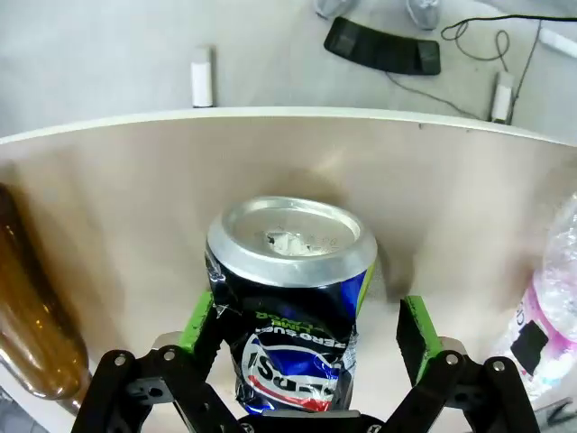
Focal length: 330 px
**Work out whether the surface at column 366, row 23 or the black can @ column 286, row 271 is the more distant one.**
The surface at column 366, row 23

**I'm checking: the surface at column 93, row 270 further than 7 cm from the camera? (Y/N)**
Y

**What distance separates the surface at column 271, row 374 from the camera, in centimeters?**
Approx. 11.0 cm

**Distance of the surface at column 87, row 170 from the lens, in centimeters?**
Approx. 11.2 cm

